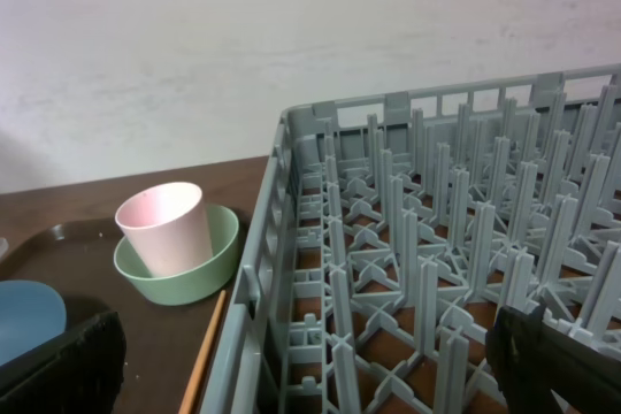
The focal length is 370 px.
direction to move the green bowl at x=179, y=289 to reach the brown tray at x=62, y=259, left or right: left
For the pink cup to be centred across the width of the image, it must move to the right.
